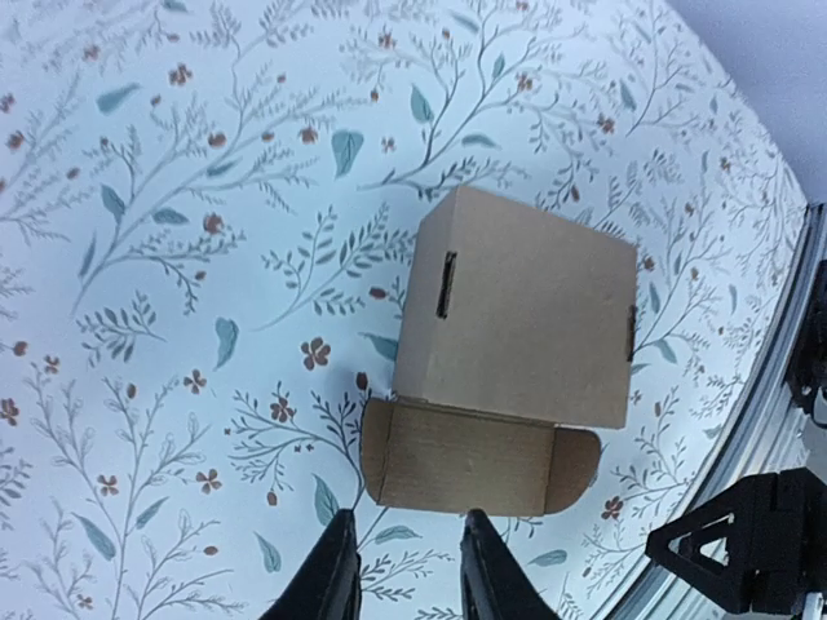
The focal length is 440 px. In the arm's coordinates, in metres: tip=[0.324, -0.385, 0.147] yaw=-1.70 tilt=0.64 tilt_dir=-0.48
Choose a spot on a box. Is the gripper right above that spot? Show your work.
Box: pixel (514, 341)
Where the gripper would land: (345, 441)
Error right in the picture ≈ 0.068 m
Error up in the picture ≈ 0.051 m
Picture right, in the arm's axes = (cos(yaw), sin(yaw)) = (cos(-1.70), sin(-1.70)) = (-0.129, -0.992)
Picture up, in the arm's axes = (-sin(yaw), cos(yaw)) = (0.992, -0.129)
Move = error right × picture right + error up × picture up = 0.068 × (-0.129, -0.992) + 0.051 × (0.992, -0.129) = (0.042, -0.074) m
New position = tip + move = (0.324, -0.385) + (0.042, -0.074) = (0.366, -0.459) m
Distance to move = √(0.042² + (-0.074)²) = 0.085 m
Lined up (within 0.02 m)? 0.085 ≥ 0.02, so no
